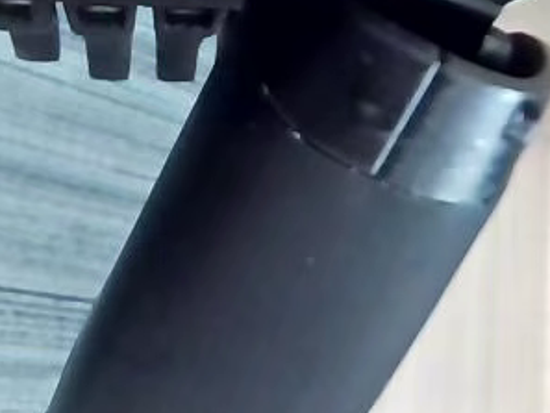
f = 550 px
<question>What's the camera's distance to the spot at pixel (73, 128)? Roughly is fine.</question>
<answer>~19 inches</answer>
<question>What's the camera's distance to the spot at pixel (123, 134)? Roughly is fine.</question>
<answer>~20 inches</answer>
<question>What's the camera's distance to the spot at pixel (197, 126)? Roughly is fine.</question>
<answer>~2 inches</answer>
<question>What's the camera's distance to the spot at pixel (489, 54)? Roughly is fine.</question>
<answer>~2 inches</answer>
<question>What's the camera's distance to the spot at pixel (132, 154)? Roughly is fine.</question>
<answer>~20 inches</answer>
